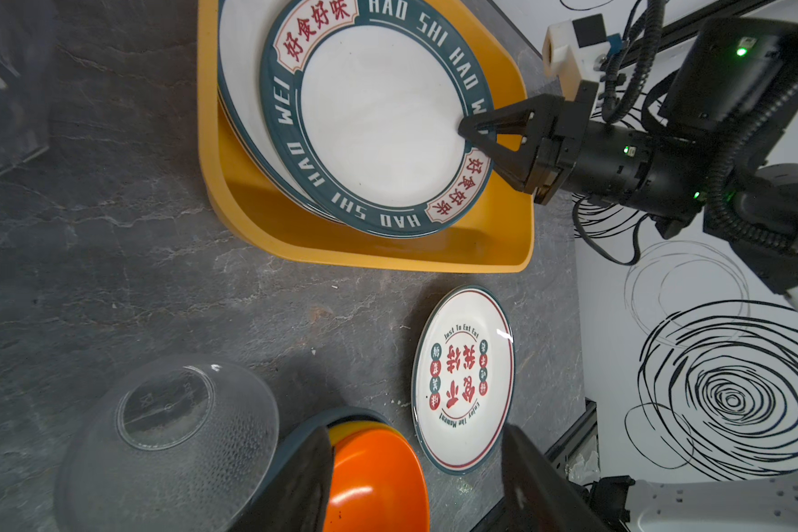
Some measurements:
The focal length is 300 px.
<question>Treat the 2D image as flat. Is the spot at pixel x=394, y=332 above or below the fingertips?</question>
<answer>above</answer>
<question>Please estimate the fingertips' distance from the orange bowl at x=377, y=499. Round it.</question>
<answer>18 centimetres</answer>
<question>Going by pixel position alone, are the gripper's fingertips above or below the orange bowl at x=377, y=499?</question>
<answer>above</answer>
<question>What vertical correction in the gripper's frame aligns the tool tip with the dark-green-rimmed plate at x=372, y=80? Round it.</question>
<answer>up: 10 centimetres</answer>
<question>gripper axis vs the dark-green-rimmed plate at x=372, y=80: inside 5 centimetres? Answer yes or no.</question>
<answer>no</answer>
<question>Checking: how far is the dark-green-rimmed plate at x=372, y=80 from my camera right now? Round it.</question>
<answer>26 centimetres</answer>
